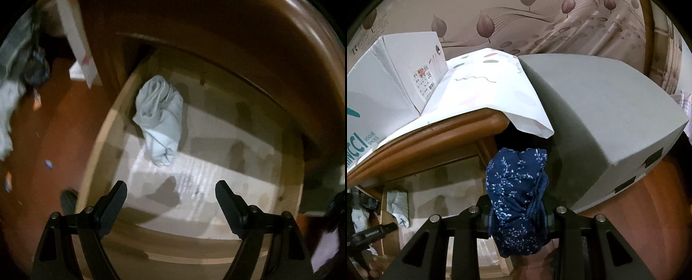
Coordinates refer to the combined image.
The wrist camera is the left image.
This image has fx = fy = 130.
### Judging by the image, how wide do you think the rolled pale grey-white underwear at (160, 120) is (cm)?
Around 6.5 cm across.

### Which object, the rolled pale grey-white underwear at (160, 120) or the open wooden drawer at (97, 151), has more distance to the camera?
Probably the rolled pale grey-white underwear.

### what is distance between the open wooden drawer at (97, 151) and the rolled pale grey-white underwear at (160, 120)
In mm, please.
Looks like 82 mm.

